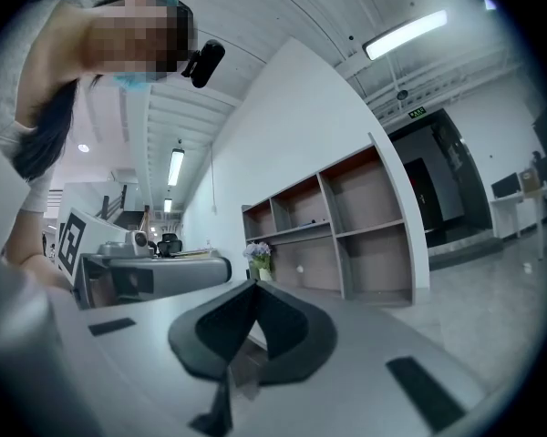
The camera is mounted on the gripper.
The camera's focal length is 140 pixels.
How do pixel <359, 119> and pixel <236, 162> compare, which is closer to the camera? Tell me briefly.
Pixel <359, 119> is in front.
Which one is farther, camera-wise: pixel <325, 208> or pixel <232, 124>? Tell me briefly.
Pixel <232, 124> lies farther out.
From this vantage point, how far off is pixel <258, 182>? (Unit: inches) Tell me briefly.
43.7 inches from the camera.
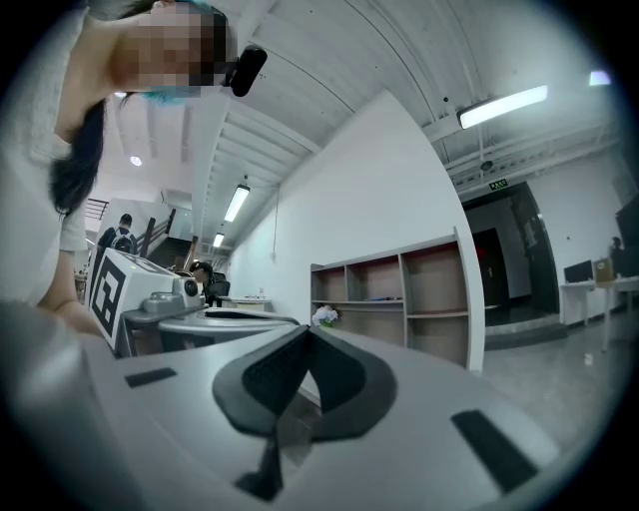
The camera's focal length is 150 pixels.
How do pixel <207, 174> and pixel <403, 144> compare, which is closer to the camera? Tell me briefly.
Pixel <403, 144> is in front.
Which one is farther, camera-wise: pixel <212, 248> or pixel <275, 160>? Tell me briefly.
Pixel <212, 248> lies farther out.
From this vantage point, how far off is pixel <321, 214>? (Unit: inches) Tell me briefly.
52.7 inches from the camera.
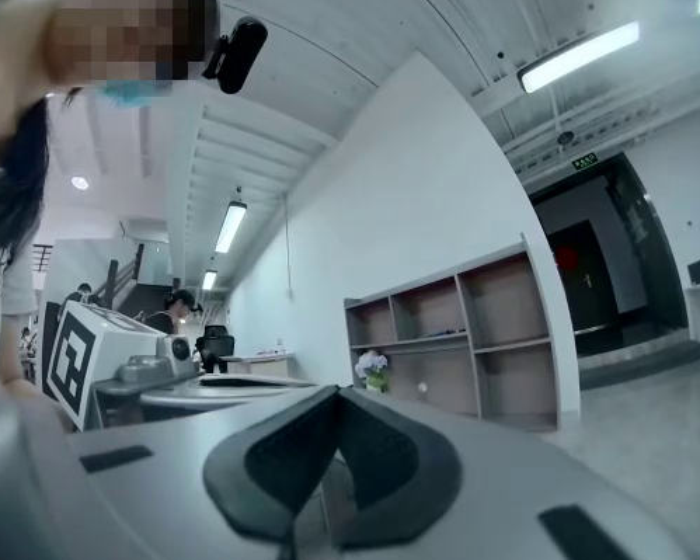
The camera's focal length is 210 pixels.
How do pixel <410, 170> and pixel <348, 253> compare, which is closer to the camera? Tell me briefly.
Pixel <410, 170> is in front.
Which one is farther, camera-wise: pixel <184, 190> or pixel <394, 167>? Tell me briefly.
Pixel <184, 190> lies farther out.
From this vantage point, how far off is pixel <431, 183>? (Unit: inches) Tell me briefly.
38.0 inches from the camera.
